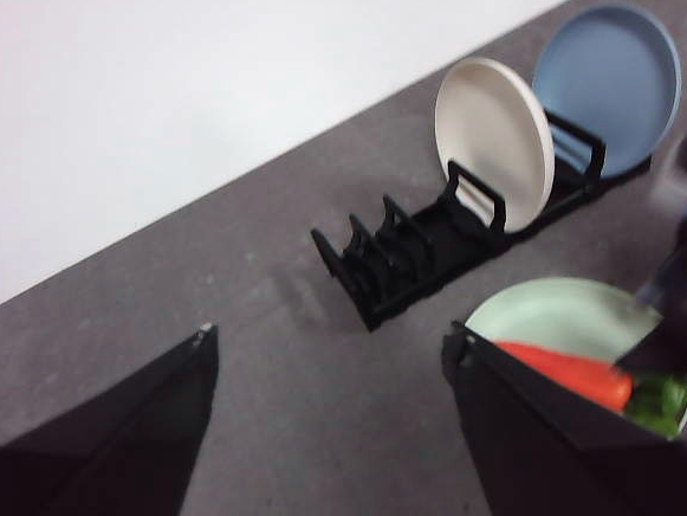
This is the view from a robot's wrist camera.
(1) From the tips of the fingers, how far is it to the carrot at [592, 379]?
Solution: Distance is 15.6 in.
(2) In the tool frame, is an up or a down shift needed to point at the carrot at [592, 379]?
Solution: Move down.
